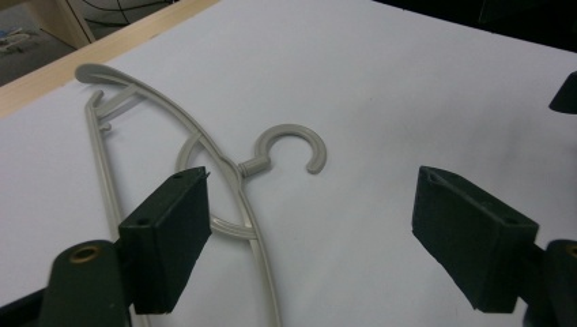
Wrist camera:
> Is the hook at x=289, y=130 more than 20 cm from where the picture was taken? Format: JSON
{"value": true}
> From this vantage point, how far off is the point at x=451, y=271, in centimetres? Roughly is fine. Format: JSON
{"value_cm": 8}
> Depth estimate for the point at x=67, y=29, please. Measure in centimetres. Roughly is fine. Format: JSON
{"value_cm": 145}
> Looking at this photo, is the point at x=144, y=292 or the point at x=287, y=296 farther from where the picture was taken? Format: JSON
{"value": "point at x=287, y=296"}
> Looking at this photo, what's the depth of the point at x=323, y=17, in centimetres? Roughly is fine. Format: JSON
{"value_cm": 43}
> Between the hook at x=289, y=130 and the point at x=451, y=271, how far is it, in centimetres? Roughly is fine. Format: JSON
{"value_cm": 22}
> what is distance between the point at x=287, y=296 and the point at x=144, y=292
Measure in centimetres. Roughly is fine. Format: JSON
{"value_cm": 15}
